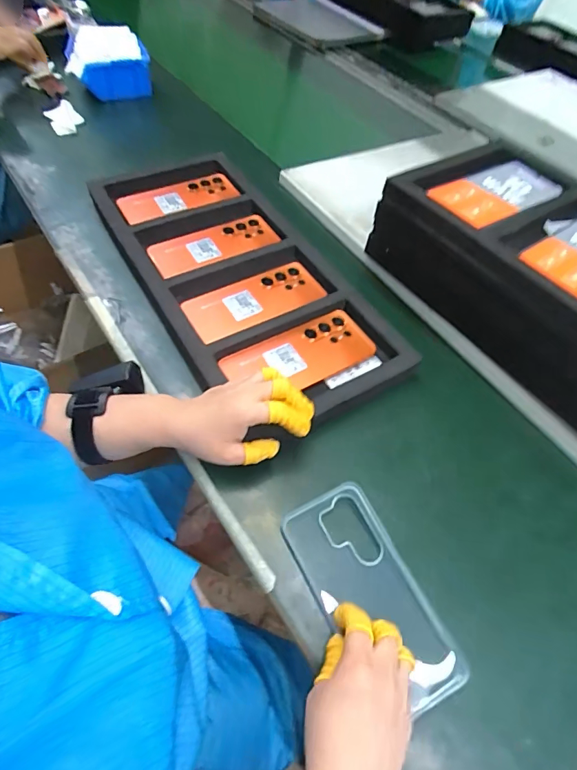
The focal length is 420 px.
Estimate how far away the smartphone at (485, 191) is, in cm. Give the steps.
Opposite edges: (426, 195), (562, 187)
Real span across the line of sight ~ 15.8 cm
Span in pixels = sqrt((562 - 426)**2 + (195 - 187)**2) = 136 px
Distance from the camera = focal length * real span / span in pixels = 420 * 15.8 / 136 = 48.8 cm
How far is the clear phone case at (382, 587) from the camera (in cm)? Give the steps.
Opposite edges: (311, 501), (436, 705)
Real span across the line of sight ~ 20.1 cm
Span in pixels = sqrt((436 - 311)**2 + (705 - 501)**2) = 239 px
Distance from the camera = focal length * real span / span in pixels = 420 * 20.1 / 239 = 35.3 cm
